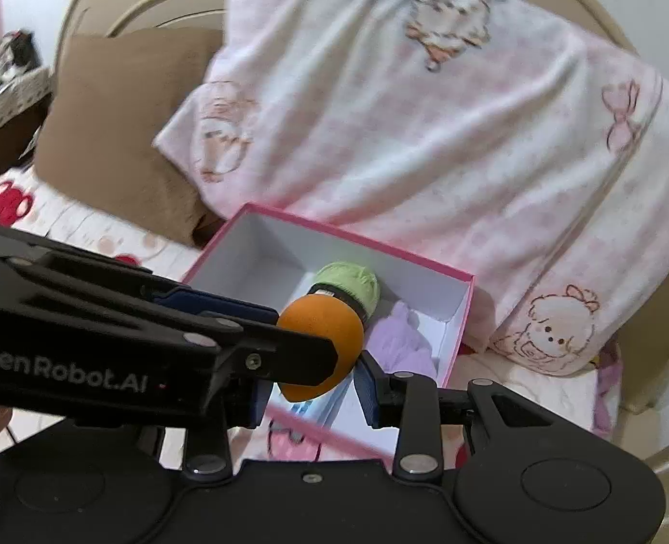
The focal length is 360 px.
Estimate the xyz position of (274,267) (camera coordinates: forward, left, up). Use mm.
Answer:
(471, 79, 6)

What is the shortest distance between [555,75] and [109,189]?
628mm

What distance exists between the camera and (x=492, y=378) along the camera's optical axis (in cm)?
37.7

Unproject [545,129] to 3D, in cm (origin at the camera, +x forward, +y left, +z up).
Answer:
(26.9, -19.2, 12.9)

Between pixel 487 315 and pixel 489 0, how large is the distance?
328 mm

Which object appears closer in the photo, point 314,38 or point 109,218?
point 314,38

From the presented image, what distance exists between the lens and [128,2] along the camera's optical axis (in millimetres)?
474

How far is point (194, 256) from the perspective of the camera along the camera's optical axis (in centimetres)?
47.8

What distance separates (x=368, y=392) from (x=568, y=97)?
1.012 ft

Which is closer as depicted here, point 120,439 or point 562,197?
point 120,439

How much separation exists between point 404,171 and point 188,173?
0.946 feet

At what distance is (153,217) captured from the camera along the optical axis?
19.25 inches

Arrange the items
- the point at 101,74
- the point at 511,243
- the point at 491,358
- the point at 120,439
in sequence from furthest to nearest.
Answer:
the point at 101,74 → the point at 491,358 → the point at 511,243 → the point at 120,439

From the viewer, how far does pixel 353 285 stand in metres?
0.372

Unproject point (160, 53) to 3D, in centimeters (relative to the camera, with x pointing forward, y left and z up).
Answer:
(43.1, 25.8, 33.5)

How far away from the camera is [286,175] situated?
403 millimetres

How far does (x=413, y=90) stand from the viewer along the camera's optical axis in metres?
0.309

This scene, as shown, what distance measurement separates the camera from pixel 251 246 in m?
0.443

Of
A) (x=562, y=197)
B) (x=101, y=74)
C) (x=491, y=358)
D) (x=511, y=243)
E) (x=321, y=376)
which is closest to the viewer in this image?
(x=321, y=376)

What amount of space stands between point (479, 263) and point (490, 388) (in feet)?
0.977

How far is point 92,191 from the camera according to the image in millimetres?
526

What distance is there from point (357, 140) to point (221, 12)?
1.130 feet

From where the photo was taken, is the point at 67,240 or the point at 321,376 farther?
the point at 67,240
